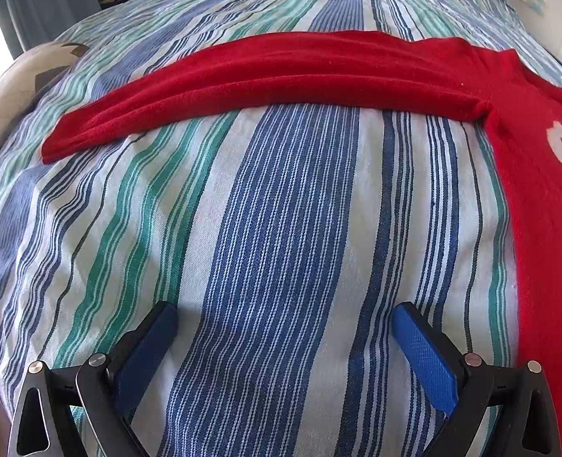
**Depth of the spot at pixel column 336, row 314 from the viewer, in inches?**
3.3 in

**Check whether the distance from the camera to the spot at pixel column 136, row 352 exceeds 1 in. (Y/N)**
Y

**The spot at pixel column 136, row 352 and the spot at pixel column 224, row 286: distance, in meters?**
0.040 m

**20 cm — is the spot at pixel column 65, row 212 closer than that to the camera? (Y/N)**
Y

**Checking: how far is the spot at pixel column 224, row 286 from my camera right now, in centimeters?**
9.0 cm

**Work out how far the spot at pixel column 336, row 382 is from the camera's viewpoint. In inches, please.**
2.9 in

